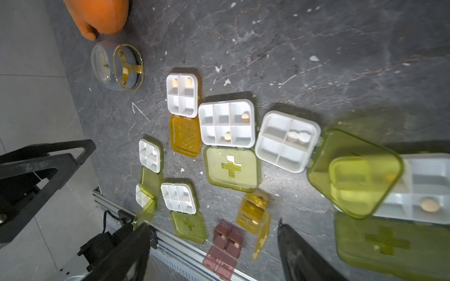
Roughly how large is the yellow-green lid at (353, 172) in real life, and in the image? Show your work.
Physical span ≈ 7.7 cm
Opposite edges: (337, 206), (368, 142)
Span in the image = √((368 − 337)² + (206 − 142)²) = 71 px
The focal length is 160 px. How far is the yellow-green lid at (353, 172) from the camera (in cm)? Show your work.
Depth = focal length × physical span / span in the image = 160 × 7.7 / 71 = 17.4 cm
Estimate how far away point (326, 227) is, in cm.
22.4
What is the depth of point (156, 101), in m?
0.334
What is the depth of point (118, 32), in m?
0.307
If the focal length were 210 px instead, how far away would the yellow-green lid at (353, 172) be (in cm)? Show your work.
Depth = focal length × physical span / span in the image = 210 × 7.7 / 71 = 22.8 cm
